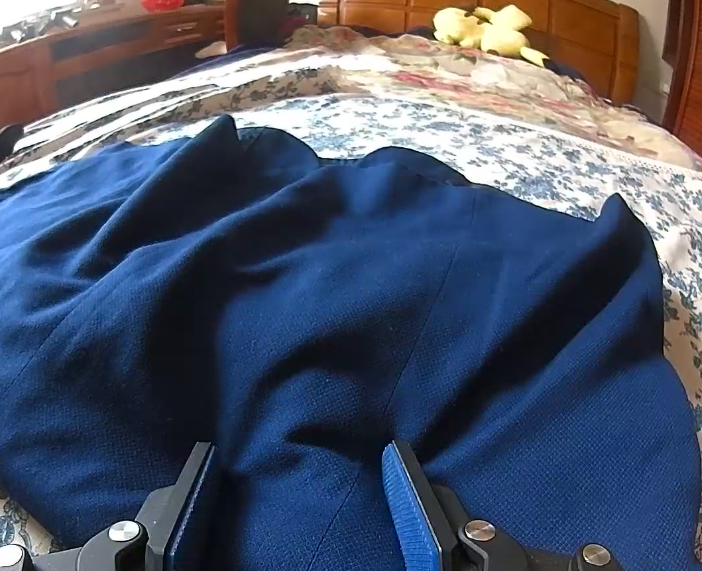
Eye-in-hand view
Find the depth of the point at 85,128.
That's 52 centimeters.
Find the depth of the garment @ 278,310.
That's 16 centimeters.
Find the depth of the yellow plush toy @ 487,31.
That's 134 centimeters.
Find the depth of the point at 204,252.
That's 16 centimeters.
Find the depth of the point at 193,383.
That's 13 centimeters.
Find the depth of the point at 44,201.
That's 24 centimeters.
